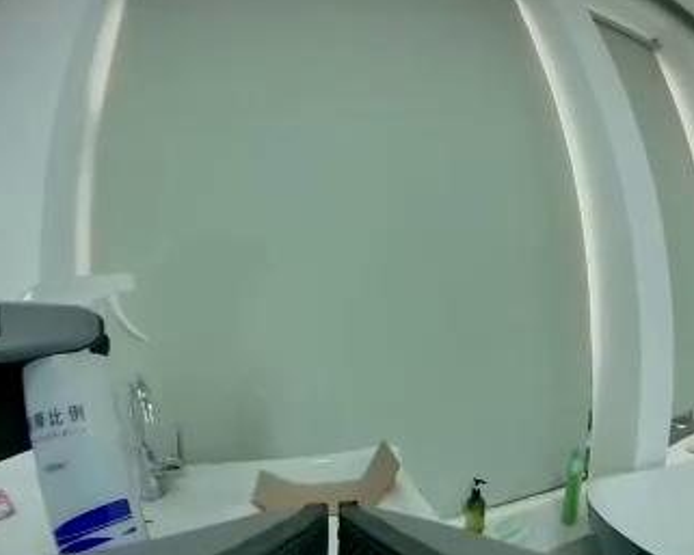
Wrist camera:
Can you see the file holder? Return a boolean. False
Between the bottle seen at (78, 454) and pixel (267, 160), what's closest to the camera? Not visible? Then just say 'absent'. The bottle seen at (78, 454)
